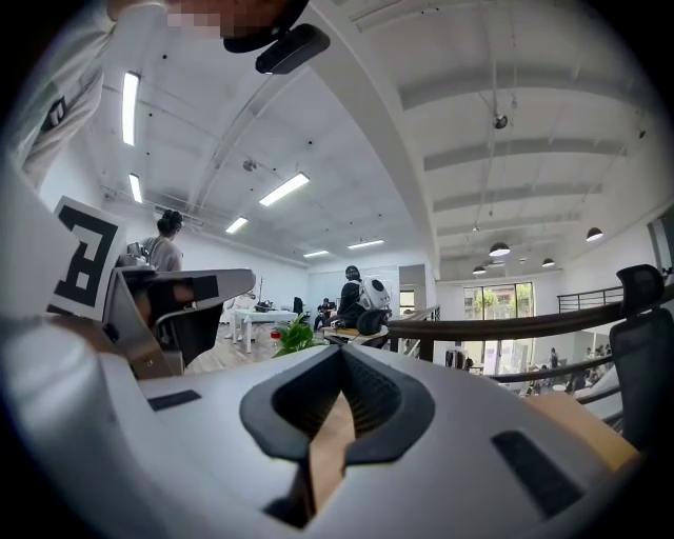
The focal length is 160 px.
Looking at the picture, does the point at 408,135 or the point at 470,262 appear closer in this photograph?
the point at 408,135

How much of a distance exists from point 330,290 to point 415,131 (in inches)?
224.29

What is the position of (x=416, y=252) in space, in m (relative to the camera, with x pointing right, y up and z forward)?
(2.718, 0.556, 5.363)

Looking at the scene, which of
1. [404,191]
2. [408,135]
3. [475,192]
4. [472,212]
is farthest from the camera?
[472,212]

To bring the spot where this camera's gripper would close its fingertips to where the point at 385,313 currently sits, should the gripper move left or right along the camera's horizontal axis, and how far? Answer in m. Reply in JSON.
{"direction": "right", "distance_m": 0.306}

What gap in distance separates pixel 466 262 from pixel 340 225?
18.183ft

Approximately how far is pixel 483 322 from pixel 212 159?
4085 millimetres

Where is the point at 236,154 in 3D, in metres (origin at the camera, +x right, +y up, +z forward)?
(-2.076, 2.264, 2.435)

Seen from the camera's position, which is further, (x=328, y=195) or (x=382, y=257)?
(x=382, y=257)

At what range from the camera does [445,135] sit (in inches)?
79.04

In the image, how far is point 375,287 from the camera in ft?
6.38

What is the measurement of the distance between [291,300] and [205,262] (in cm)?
367.2

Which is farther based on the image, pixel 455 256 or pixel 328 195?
pixel 455 256

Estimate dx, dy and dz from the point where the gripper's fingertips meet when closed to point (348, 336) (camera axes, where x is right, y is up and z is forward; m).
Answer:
(0.090, -0.711, 1.573)

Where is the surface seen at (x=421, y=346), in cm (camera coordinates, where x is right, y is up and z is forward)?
(35.0, -34.3, 60.2)

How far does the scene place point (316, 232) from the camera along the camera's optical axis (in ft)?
20.40

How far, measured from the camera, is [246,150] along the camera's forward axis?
2.38 m

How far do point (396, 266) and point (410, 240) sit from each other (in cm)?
110.4

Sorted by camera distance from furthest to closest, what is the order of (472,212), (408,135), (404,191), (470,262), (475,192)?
(470,262) > (472,212) > (475,192) > (408,135) > (404,191)

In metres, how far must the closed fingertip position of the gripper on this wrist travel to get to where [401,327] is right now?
0.67

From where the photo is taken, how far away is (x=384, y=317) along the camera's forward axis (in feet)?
3.33

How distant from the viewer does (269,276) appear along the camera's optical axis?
617.9 centimetres

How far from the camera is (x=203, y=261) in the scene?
444.8 centimetres

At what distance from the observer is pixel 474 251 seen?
5426 mm

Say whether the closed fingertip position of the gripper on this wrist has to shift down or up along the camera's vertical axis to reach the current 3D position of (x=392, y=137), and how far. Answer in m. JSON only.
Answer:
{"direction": "up", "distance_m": 0.940}

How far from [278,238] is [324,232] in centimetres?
197.4

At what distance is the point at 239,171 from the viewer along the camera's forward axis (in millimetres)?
2900
